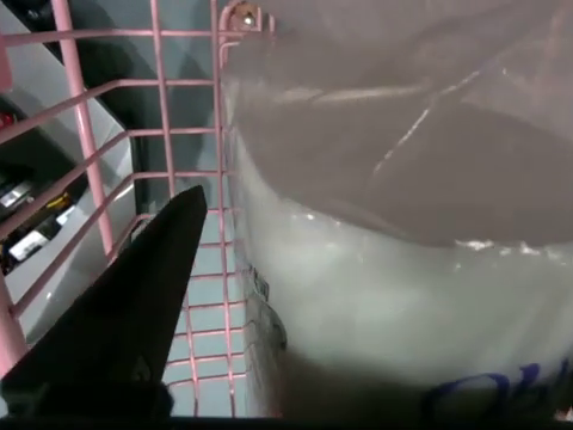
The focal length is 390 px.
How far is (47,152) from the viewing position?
584 millimetres

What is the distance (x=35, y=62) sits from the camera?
1.775ft

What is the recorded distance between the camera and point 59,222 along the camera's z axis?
717 millimetres

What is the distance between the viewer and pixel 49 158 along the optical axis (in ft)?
1.93

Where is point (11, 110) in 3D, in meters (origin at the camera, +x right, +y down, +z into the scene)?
(-0.370, -0.141, 0.558)

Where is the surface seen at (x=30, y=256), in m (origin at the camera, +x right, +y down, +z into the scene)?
(-0.438, 0.071, 0.709)

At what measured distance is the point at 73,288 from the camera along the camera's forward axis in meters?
0.72

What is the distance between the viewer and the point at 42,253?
0.70 m

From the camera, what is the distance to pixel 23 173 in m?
0.62

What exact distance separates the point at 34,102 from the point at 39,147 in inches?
2.52

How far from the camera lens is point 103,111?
0.56 meters

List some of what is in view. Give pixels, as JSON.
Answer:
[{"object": "pack", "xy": [442, 239]}]
